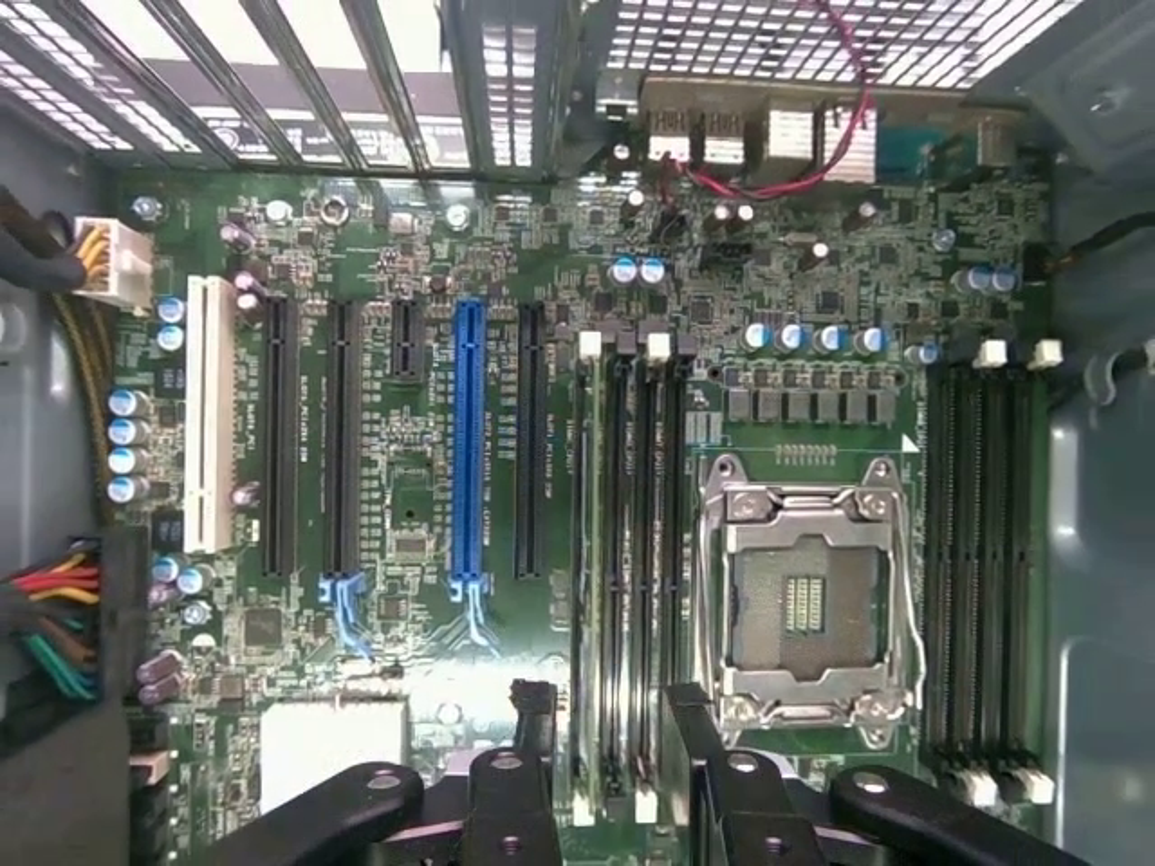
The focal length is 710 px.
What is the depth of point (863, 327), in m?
0.251
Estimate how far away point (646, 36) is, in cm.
18.9
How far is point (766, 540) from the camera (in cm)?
24.0
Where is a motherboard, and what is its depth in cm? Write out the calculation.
Location: (616, 441)
Edge pixels: (118, 518), (1038, 516)
Span in pixels = √((1038 - 118)² + (518 - 516)²) = 920 px
True span ≈ 31.7 cm
Distance from the camera = focal length · true span / span in pixels = 710 · 31.7 / 920 = 24.5 cm
